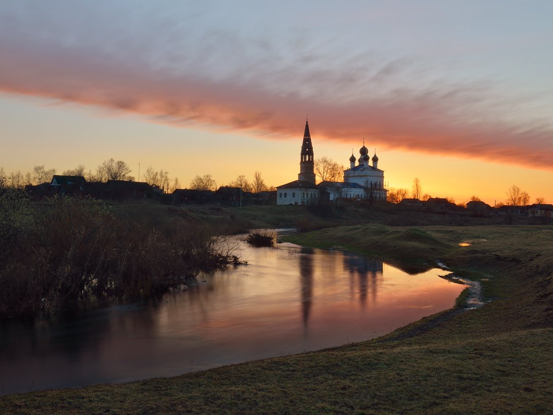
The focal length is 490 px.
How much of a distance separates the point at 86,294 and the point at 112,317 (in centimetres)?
410

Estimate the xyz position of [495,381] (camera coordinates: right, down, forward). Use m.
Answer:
(4.12, 3.27, 9.15)

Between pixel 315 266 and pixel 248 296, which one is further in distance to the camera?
pixel 315 266

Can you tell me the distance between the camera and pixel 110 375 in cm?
1269

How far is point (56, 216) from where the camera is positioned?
73.5 feet

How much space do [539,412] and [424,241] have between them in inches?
1486

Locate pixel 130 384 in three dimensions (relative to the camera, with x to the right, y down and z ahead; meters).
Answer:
(-3.18, 3.84, 10.55)

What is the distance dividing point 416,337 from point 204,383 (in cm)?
727

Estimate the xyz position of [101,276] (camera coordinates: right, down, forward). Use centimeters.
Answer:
(-842, 334, 2332)

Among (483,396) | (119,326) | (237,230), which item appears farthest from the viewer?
(237,230)

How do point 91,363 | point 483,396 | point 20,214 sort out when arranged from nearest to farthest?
point 483,396 < point 91,363 < point 20,214

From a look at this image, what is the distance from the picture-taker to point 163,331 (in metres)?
17.5

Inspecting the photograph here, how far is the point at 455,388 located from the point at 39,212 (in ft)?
68.7

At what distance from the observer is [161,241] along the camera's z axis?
30.6 m

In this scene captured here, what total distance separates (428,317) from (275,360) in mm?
8684

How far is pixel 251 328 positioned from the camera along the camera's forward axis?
18.0 meters

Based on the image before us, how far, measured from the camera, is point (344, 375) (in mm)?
9988

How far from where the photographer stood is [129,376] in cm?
1256

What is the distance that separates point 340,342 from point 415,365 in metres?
5.73

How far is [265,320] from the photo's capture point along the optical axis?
19.4m

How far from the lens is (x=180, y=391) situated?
959 centimetres

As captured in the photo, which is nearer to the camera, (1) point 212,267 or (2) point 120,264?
(2) point 120,264

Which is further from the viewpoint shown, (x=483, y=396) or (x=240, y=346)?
(x=240, y=346)
